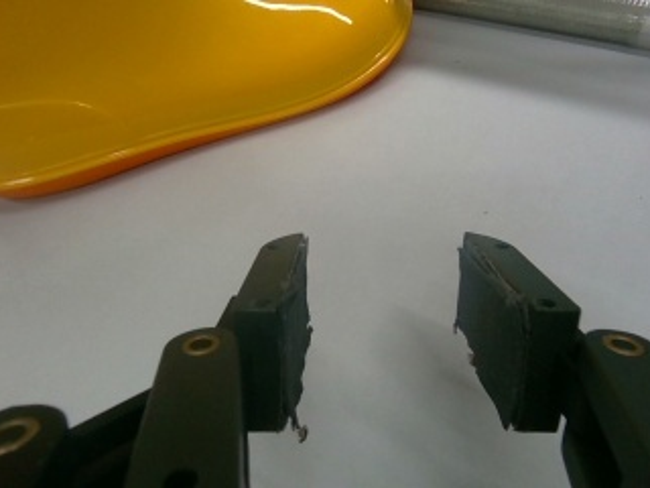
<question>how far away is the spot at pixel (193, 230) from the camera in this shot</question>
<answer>approx. 16.7 centimeters</answer>
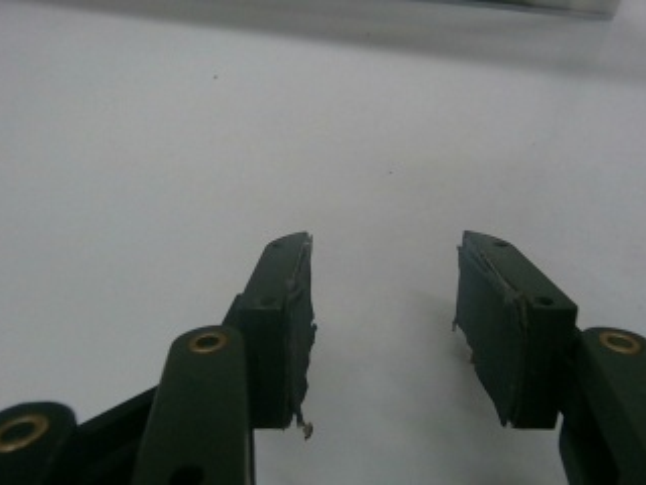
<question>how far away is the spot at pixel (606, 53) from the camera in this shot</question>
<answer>approx. 16.0 centimeters</answer>
